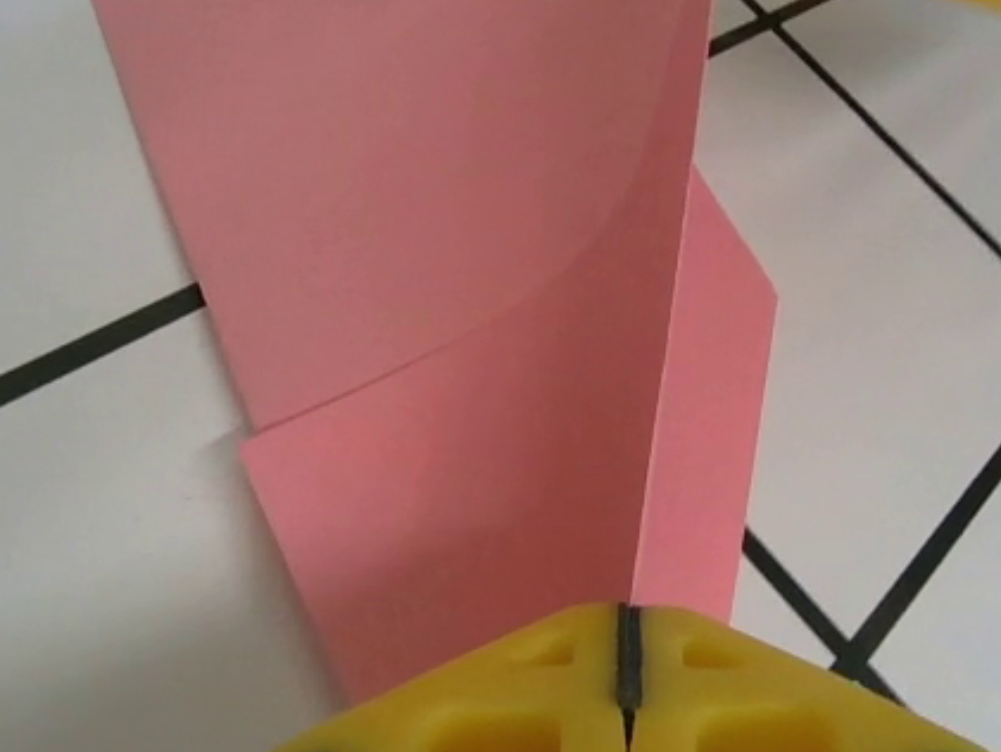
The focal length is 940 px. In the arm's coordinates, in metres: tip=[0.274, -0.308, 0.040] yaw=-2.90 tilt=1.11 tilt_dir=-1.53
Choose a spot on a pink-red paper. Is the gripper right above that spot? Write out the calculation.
Pink-red paper: pixel (412, 74)
Going straight down, the gripper lands at: (532, 720)
Error right in the image ~ -0.029 m
Error up in the image ~ 0.104 m
Image right, in the arm's axes = (cos(yaw), sin(yaw)) = (cos(-2.90), sin(-2.90)) = (-0.971, -0.239)
Image up, in the arm's axes = (-sin(yaw), cos(yaw)) = (0.239, -0.971)
Move = error right * image right + error up * image up = -0.029 * (-0.971, -0.239) + 0.104 * (0.239, -0.971) = (0.053, -0.094) m
Target = tip + move = (0.274, -0.308) + (0.053, -0.094) = (0.327, -0.402) m
Length of the move = sqrt(0.053**2 + (-0.094)**2) = 0.108 m
Lined up (within 0.02 m)? 0.108 >= 0.02, so no
